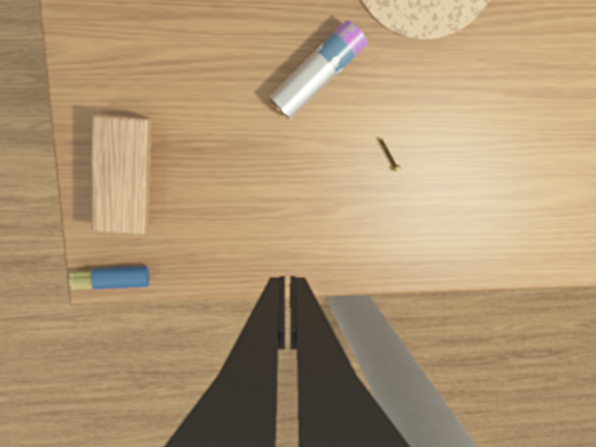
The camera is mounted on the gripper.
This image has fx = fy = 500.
> To grab the bolt at column 389, row 156, do I steer left or right?
right
> Determine how far the end effector tips are from the plug at column 110, row 278. Give it in centimeters.
around 26.1 centimetres
> What is the lateral distance, with direction, from the gripper tips to the block at column 121, row 174, in centimeters?
left by 10.6 centimetres
> What distance is the battery at column 318, row 69 from the robot's fingertips, in centimeters?
around 23.5 centimetres
